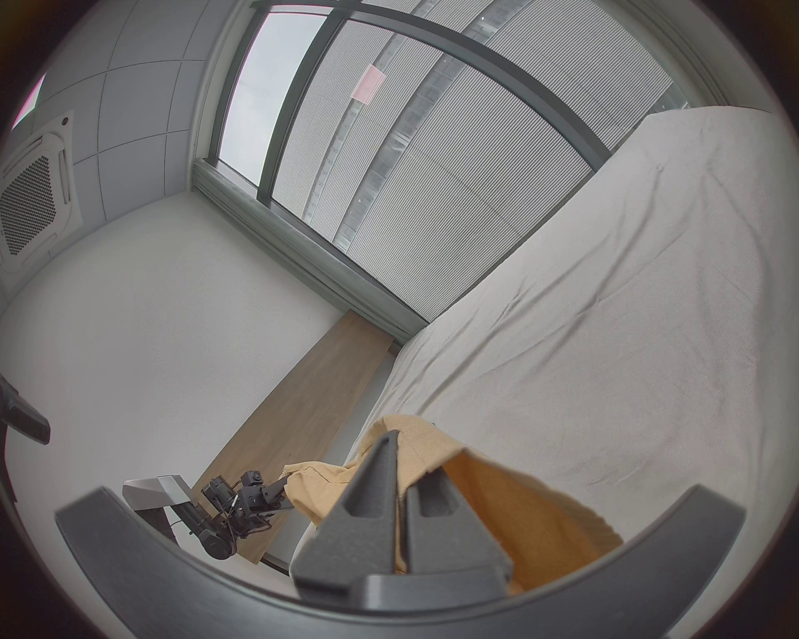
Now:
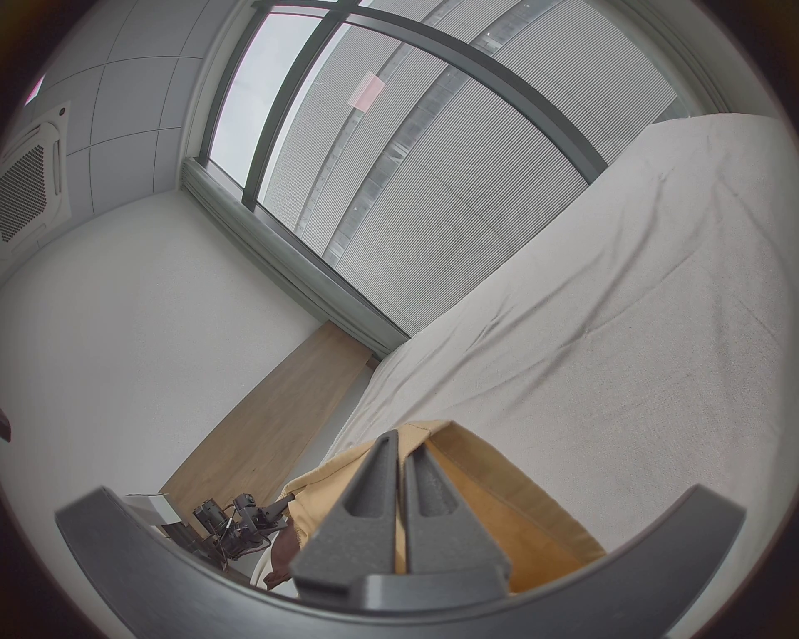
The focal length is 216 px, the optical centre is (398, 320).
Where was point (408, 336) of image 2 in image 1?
[428, 321]
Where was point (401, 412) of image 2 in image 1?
[433, 388]
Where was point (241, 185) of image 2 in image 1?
[254, 183]
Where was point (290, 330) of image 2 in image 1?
[314, 320]
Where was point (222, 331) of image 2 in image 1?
[249, 325]
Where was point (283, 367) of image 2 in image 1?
[311, 355]
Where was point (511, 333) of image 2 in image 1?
[533, 307]
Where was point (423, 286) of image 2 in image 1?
[442, 272]
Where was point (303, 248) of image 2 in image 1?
[321, 240]
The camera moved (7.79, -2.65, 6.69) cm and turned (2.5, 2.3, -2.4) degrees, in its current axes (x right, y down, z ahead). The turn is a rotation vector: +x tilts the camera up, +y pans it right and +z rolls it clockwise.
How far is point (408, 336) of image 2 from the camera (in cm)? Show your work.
Same point in image 1: (428, 321)
Lens distortion: small
With the camera's turn undone = (428, 321) rotated by (-2.5, -2.3, 2.4) degrees = (419, 331)
Shift in x = 419 - 408 = 11 px
Pixels from centre = 419 - 398 = 21 px
Depth = (focal length * move right - pixels from centre * move ahead) / shift = (216 * 7.79 - 21 * 6.69) / 11 = (1682.64 - 140.49) / 11 = 1542.15 / 11 = 140.2 cm
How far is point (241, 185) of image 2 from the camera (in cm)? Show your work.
Same point in image 1: (254, 183)
Lens distortion: too large to triangulate
Depth: about 134.6 cm
